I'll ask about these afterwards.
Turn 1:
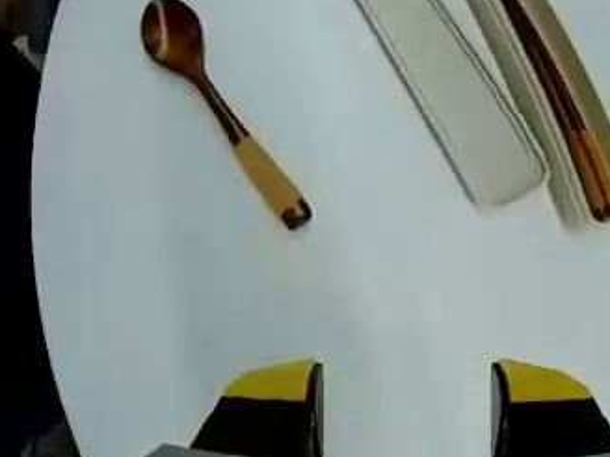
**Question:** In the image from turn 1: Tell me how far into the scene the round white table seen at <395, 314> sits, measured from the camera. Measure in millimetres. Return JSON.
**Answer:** {"value_mm": 197}

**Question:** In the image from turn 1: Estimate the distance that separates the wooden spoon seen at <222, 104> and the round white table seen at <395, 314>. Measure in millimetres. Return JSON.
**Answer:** {"value_mm": 150}

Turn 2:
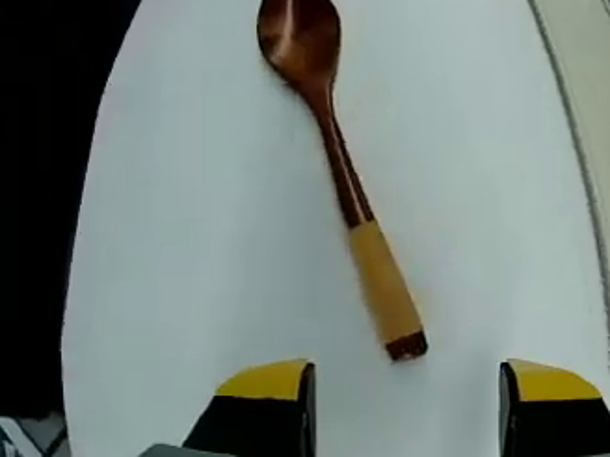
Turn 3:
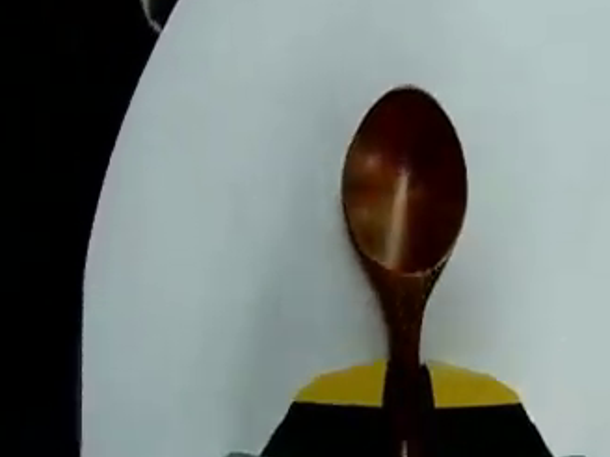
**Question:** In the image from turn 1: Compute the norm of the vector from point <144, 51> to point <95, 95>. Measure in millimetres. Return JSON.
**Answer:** {"value_mm": 45}

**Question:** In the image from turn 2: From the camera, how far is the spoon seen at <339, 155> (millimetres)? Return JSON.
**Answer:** {"value_mm": 160}

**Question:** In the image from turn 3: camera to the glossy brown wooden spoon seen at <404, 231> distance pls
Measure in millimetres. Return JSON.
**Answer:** {"value_mm": 120}

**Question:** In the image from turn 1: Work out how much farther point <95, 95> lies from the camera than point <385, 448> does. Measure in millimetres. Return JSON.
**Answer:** {"value_mm": 49}

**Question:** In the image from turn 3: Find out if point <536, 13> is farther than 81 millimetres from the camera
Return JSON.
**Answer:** {"value": true}

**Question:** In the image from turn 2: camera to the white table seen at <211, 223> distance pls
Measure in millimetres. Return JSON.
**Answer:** {"value_mm": 174}

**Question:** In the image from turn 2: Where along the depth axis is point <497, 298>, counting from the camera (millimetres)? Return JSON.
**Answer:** {"value_mm": 145}

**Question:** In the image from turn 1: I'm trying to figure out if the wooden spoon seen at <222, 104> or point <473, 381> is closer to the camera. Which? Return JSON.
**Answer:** {"value": "point <473, 381>"}

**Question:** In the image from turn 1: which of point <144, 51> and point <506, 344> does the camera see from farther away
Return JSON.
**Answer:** {"value": "point <144, 51>"}

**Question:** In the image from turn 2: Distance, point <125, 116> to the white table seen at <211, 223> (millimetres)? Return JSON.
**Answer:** {"value_mm": 84}

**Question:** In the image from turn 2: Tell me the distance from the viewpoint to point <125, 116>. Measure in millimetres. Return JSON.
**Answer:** {"value_mm": 195}

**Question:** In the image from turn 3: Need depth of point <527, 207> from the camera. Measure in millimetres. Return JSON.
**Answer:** {"value_mm": 120}

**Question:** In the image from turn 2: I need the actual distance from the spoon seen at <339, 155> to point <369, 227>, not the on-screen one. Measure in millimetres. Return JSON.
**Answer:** {"value_mm": 33}

